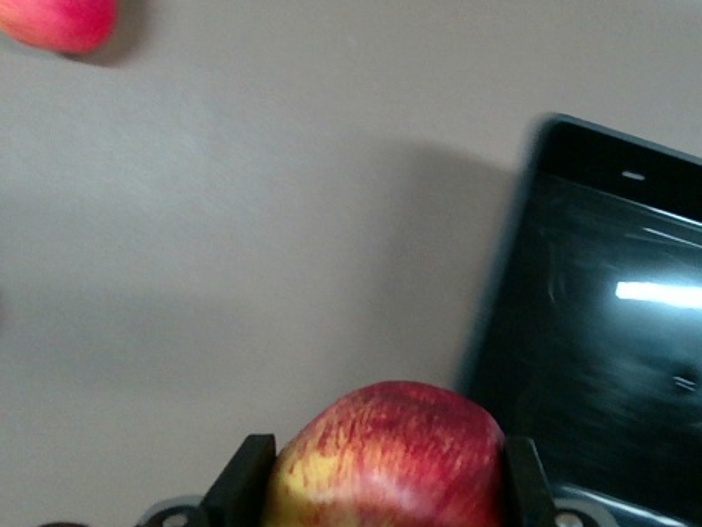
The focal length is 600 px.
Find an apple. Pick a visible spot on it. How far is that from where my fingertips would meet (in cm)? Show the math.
Where the fingertips would meet: pixel (387, 483), depth ≈ 16.4 cm
Apple: pixel (383, 521), depth ≈ 12.4 cm
Forward = object depth − fingertip depth = 12.4 − 16.4 = -4.0 cm
Right of the fingertips ≈ 0.2 cm
Down from the fingertips ≈ -0.7 cm
Distance = √(forward² + right² + down²) = √((-4.0)² + 0.2² + (-0.7)²) = 4.1 cm
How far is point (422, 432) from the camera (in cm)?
13.7
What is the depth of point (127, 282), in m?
0.42
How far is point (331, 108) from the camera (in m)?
0.42
